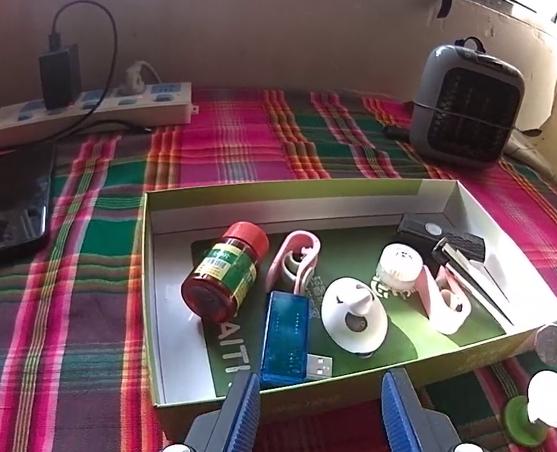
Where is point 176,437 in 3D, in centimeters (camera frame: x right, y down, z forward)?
(-4.7, 9.0, 14.5)

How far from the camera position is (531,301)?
21.7 cm

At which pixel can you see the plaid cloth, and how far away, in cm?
(5, 356), 16.9 cm

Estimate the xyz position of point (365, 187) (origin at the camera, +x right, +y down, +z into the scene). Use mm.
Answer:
(62, -29, 273)

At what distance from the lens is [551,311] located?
0.197m

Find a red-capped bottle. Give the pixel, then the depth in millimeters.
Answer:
(226, 271), 190 millimeters

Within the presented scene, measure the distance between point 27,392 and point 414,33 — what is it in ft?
1.895

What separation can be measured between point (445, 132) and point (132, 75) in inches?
13.63

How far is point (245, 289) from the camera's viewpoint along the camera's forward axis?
0.197m

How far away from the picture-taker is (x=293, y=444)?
0.505 feet

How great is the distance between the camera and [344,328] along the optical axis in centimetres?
18.5

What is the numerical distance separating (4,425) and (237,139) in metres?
0.316

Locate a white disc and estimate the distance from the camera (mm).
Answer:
[354, 315], 188 mm

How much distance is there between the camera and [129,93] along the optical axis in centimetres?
39.5

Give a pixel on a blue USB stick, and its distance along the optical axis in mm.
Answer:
(285, 334), 183 mm

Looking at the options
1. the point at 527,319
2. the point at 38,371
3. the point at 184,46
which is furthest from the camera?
the point at 184,46

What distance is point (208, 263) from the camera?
0.629 ft

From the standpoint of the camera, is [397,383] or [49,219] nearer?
[397,383]

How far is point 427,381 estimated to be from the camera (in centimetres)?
17.7

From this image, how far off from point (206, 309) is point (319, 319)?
0.063 metres

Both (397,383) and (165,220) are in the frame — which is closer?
(397,383)

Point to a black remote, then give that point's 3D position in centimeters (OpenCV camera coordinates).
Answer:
[437, 236], at (10.8, 0.5, 24.9)
